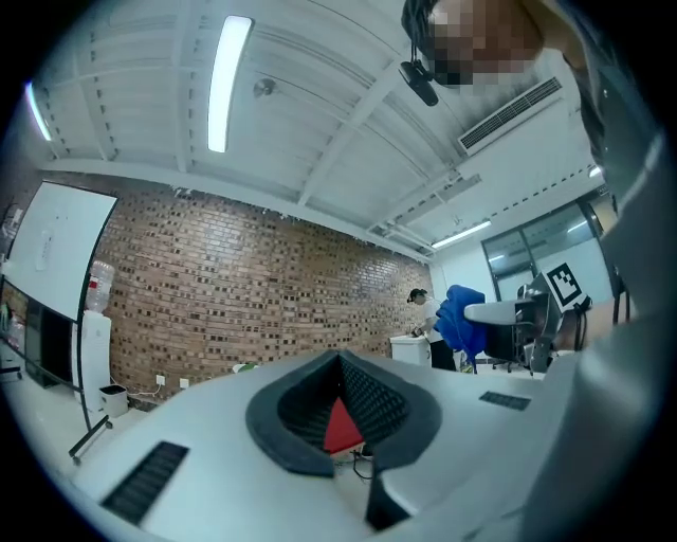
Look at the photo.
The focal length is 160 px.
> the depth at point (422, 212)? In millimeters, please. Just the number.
2885
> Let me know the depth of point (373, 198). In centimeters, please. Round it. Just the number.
276
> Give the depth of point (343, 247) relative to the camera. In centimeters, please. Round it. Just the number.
276
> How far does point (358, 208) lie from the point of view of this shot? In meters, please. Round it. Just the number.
3.00
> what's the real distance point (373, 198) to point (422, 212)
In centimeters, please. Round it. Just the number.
103
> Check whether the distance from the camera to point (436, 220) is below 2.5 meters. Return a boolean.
false
